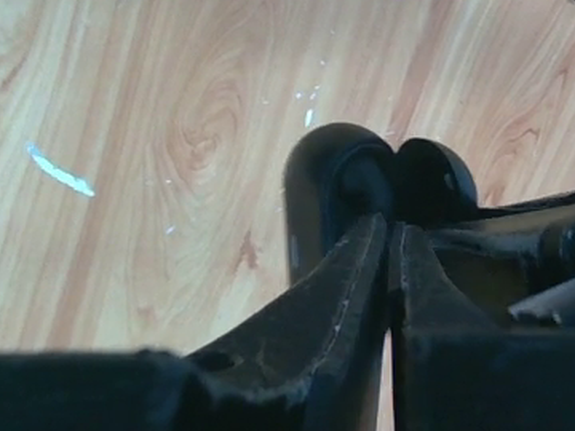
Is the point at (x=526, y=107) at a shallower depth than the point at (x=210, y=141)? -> no
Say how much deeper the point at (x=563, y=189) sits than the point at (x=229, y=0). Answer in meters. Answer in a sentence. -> Along the viewing axis, the point at (x=563, y=189) lies beyond the point at (x=229, y=0) by 0.171 metres.
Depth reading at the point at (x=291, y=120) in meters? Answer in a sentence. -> The point at (x=291, y=120) sits 0.316 metres from the camera.
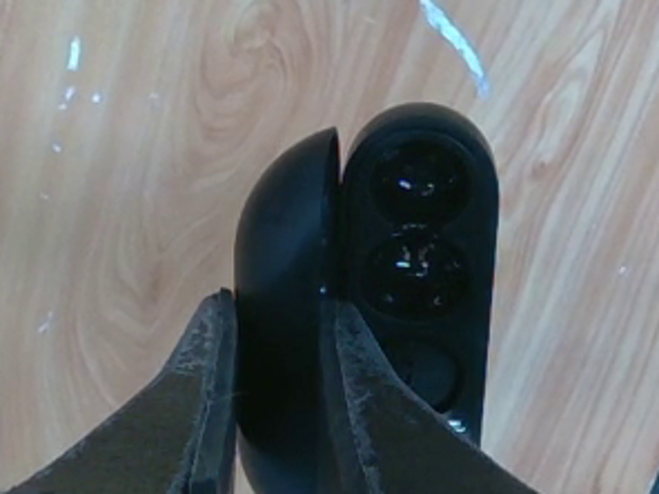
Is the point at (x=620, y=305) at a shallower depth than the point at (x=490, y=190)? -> no
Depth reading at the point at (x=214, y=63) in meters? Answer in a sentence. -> The point at (x=214, y=63) sits 0.267 metres from the camera.
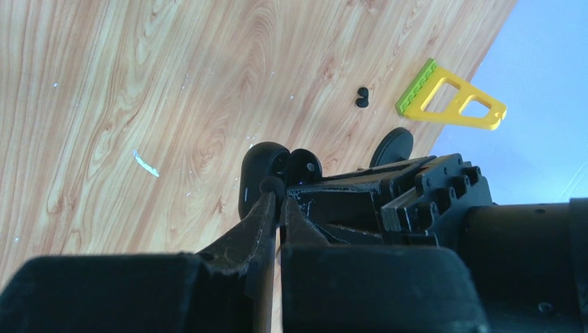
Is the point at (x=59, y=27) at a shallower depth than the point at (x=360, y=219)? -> no
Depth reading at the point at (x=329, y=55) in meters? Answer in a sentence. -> The point at (x=329, y=55) sits 0.331 metres from the camera.
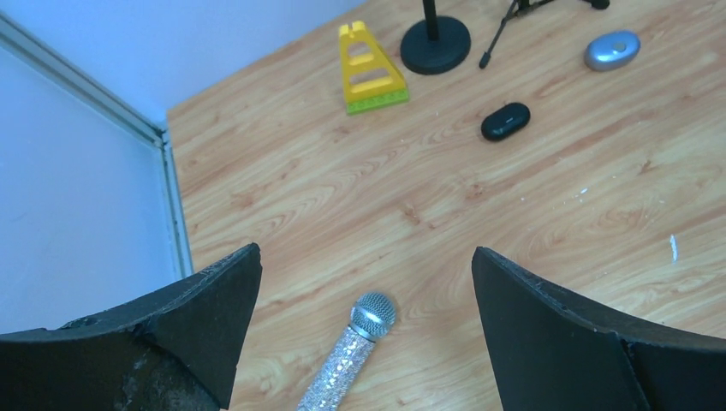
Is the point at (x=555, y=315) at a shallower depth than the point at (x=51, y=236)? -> yes
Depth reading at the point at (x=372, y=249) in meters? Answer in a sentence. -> The point at (x=372, y=249) sits 0.485 metres from the camera.
